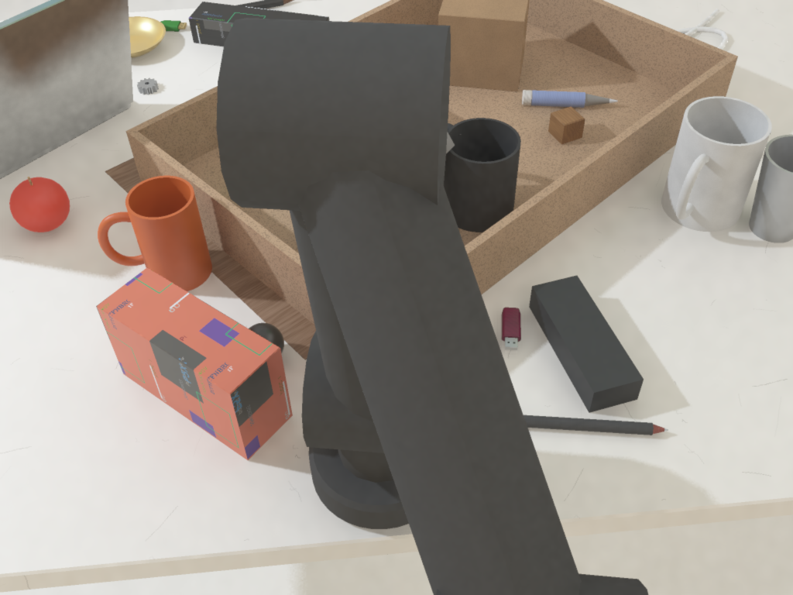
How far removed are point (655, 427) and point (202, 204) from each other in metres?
0.499

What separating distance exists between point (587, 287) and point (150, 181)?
451 mm

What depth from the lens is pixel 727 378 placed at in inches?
31.16

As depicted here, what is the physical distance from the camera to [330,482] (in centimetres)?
68.4

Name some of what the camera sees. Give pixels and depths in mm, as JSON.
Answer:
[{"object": "block", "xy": [566, 125], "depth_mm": 1011}, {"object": "box", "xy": [198, 361], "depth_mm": 693}]

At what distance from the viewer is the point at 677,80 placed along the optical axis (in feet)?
3.597

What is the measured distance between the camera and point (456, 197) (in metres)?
0.905

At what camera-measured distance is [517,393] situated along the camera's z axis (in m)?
0.784

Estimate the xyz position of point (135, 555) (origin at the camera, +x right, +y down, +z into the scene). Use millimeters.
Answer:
(-208, 205, 682)

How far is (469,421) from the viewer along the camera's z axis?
37.8 cm

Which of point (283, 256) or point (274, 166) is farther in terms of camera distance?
point (283, 256)

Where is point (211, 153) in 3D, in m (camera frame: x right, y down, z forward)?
(-0.223, -0.174, 1.033)

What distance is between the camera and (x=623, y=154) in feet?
3.077

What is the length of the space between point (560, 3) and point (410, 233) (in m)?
0.899

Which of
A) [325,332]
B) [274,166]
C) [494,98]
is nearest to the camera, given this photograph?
[274,166]

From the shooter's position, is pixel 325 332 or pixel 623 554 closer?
pixel 325 332

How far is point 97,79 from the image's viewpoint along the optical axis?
1.021 meters

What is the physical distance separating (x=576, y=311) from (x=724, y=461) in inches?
7.30
